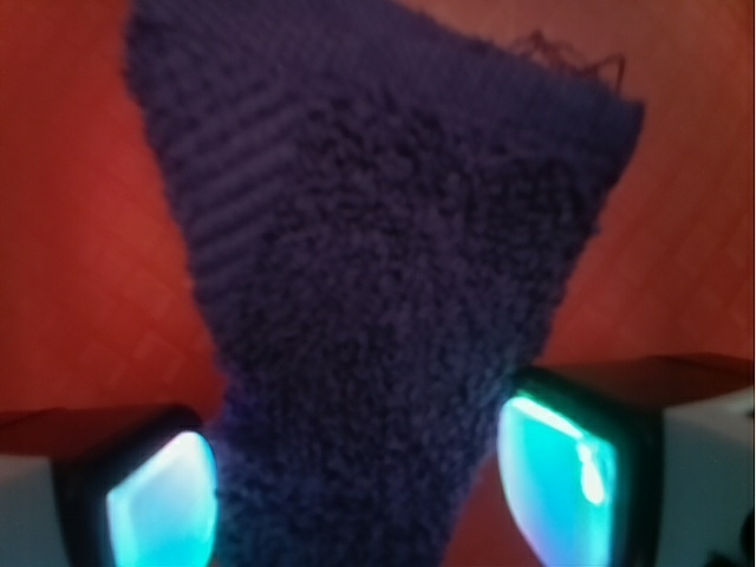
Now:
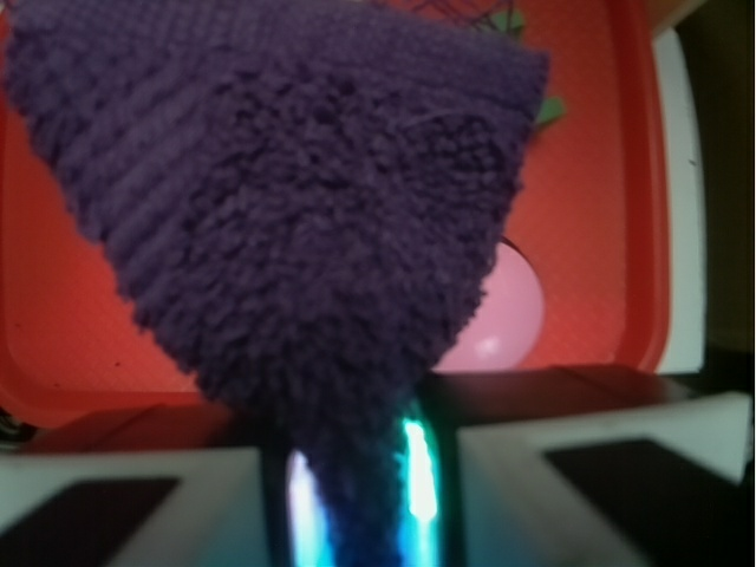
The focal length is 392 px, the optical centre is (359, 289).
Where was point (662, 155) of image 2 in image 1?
out of view
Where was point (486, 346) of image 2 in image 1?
out of view
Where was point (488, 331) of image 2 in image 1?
out of view
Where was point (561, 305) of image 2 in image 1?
out of view
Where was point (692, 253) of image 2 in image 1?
out of view
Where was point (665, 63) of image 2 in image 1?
out of view
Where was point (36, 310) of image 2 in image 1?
out of view
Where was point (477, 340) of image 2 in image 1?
out of view
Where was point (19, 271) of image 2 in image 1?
out of view
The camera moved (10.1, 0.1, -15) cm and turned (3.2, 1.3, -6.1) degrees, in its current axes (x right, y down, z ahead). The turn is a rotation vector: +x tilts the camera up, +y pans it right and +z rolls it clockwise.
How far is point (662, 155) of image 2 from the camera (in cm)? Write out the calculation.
In image 1: out of view, so can't triangulate
Depth by eye ≈ 20.0 cm
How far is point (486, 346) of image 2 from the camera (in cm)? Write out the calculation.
In image 1: out of view, so can't triangulate
Depth by eye ≈ 18.6 cm
